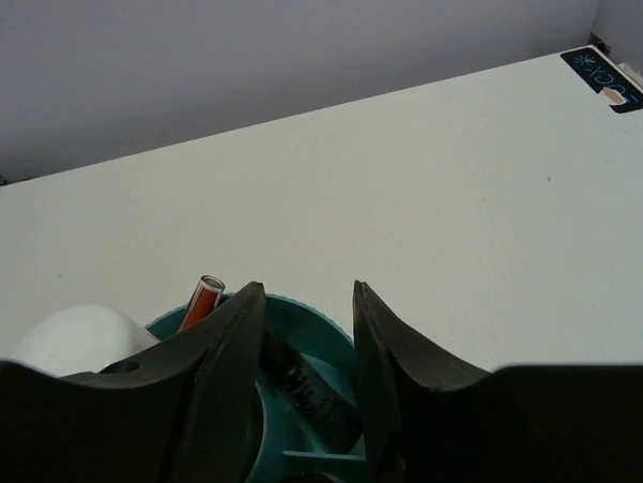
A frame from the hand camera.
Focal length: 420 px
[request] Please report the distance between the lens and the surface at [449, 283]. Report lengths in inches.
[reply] 11.9 inches.
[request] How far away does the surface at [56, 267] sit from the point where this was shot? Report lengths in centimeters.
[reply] 38.7 centimeters.
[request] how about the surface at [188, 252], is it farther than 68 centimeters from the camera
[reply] No.
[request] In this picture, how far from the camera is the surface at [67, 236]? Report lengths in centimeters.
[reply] 41.2 centimeters.
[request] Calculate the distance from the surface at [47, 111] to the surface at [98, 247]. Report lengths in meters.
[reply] 0.201 meters.
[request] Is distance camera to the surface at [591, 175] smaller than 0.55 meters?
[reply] Yes.
